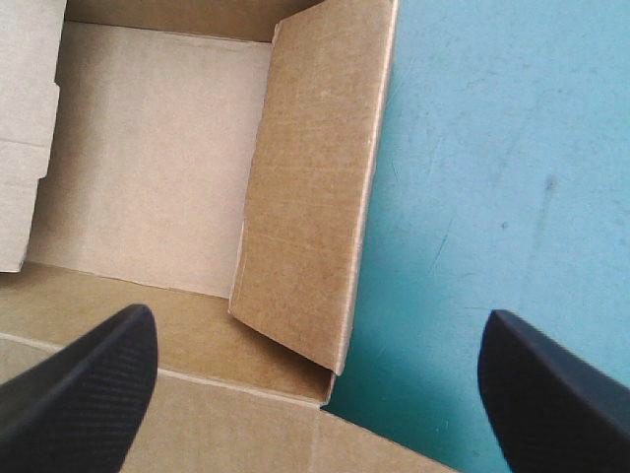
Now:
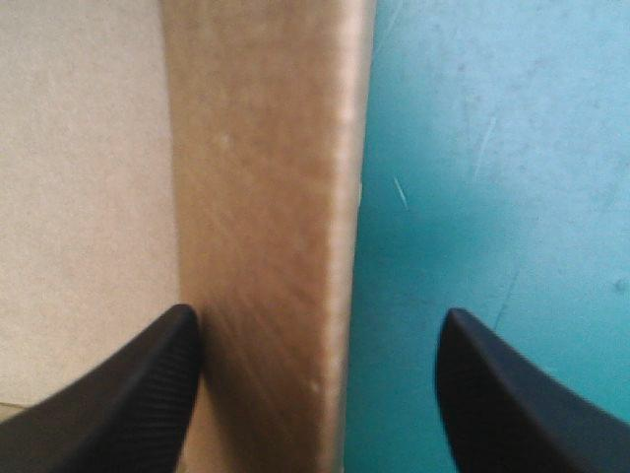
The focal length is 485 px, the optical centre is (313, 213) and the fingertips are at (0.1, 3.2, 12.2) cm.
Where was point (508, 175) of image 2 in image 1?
[448, 165]
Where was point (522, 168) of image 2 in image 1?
[454, 163]
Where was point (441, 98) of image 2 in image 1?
[418, 126]
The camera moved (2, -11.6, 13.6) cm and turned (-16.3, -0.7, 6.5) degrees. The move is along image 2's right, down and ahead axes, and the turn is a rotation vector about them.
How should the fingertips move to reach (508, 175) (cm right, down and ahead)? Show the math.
In image 1: (448, 165)
Lens distortion: small
Without the rotation = (448, 165) rotated by (16.3, 0.7, -6.5) degrees = (450, 0)
Disparity in y = 0 - 175 = -175 px
Pixels from centre = 0 - 213 = -213 px
Depth = (focal length × move down - pixels from centre × move ahead) / disparity = (485 × (-11.6) - (-213) × 13.6) / (-175) = (-5626 - (-2896.8)) / (-175) = -2729.2 / (-175) = 15.6 cm
Right of the camera = (x - centre x) × depth / focal length = (508 - 313) × 15.6 / 485 = 6.3 cm
Down from the camera = (y - centre y) × depth / focal length = (175 - 213) × 15.6 / 485 = -1.2 cm
Offset = (right, down, depth) - fingertips = (6.3, -1.2, 15.6) - (0.1, 3.2, 12.2) = (6.2, -4.4, 3.4) cm
Between the fingers? no
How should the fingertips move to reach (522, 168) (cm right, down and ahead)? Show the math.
In image 1: (454, 163)
Lens distortion: small
Without the rotation = (454, 163) rotated by (16.3, 0.7, -6.5) degrees = (457, -3)
Disparity in y = -3 - 168 = -171 px
Pixels from centre = -3 - 213 = -216 px
Depth = (focal length × move down - pixels from centre × move ahead) / disparity = (485 × (-11.6) - (-216) × 13.6) / (-171) = (-5626 - (-2937.6)) / (-171) = -2688.4 / (-171) = 15.7 cm
Right of the camera = (x - centre x) × depth / focal length = (522 - 313) × 15.7 / 485 = 6.8 cm
Down from the camera = (y - centre y) × depth / focal length = (168 - 213) × 15.7 / 485 = -1.5 cm
Offset = (right, down, depth) - fingertips = (6.8, -1.5, 15.7) - (0.1, 3.2, 12.2) = (6.7, -4.7, 3.5) cm
Between the fingers? no
